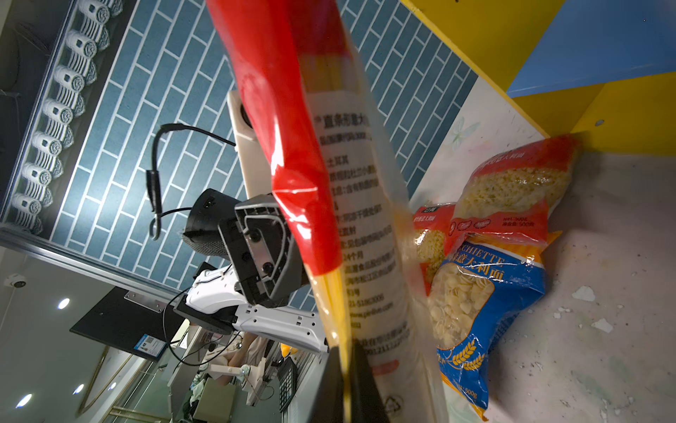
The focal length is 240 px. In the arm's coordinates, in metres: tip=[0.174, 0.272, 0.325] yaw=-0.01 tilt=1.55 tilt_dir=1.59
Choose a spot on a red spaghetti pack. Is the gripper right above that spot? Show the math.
Red spaghetti pack: at (517, 185)
Going straight down, the gripper lands: below the image
Gap right in the image ≈ 0.109 m
Gap up in the image ≈ 0.277 m
Image right, in the arm's axes = (cos(yaw), sin(yaw)) = (cos(-0.01), sin(-0.01)) = (1.000, -0.010)
Image up, in the arm's axes = (-sin(yaw), cos(yaw)) = (0.010, 1.000)
Move = gap right × image right + gap up × image up = 0.109 × (1.000, -0.010) + 0.277 × (0.010, 1.000) = (0.112, 0.276) m
New position = tip + move = (0.174, 0.272) + (0.112, 0.276) = (0.286, 0.548) m
Length of the move = √(0.112² + 0.276²) = 0.298 m
Lined up (within 0.02 m)? 0.298 ≥ 0.02, so no
